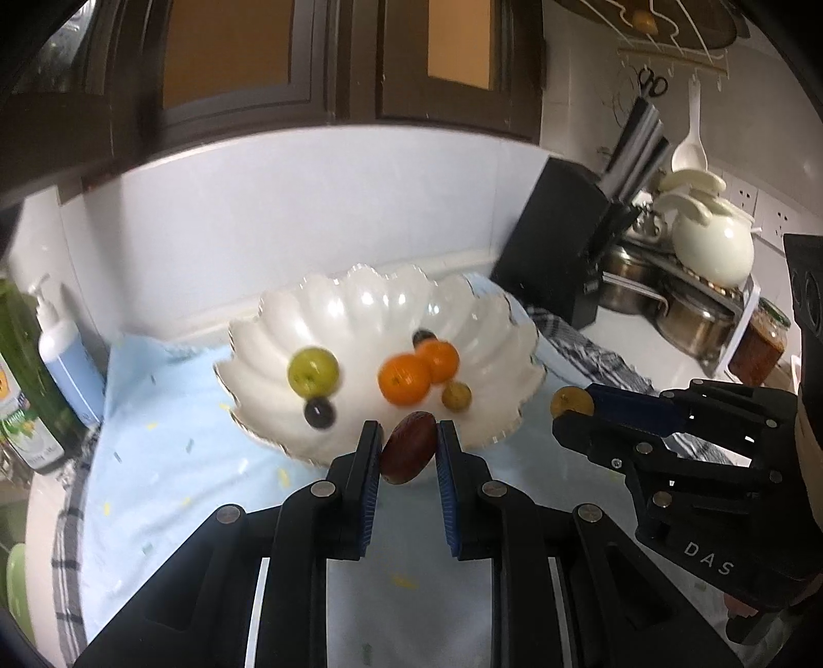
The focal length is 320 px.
- Could you tell me the width of the dark red oblong fruit at column 410, row 448? No need to be exact.
- 2 cm
- Given the dark red oblong fruit at column 410, row 448 and the green fruit at column 312, row 372, return the one closer to the camera.
- the dark red oblong fruit
- Which one's further back, the light blue towel or the white scalloped bowl?
- the white scalloped bowl
